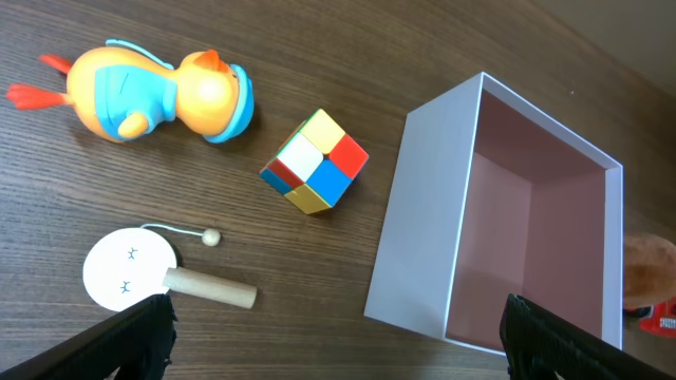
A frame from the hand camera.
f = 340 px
1. how far away is the colourful puzzle cube from the camera in this shot
Tell me briefly.
The depth of the colourful puzzle cube is 22.7 cm.
2. Which sits in front relative to the camera, the brown plush or the small orange toy? Answer in a sentence.
Of the brown plush and the small orange toy, the lower depth value goes to the small orange toy.
3. Would a 4 cm slot accommodate the colourful puzzle cube widthwise? True or false?
false
4. what's the real distance the wooden handle at (x=207, y=286) to the colourful puzzle cube at (x=311, y=172)
Answer in a sentence.
The segment joining the wooden handle at (x=207, y=286) and the colourful puzzle cube at (x=311, y=172) has a length of 9.9 cm.
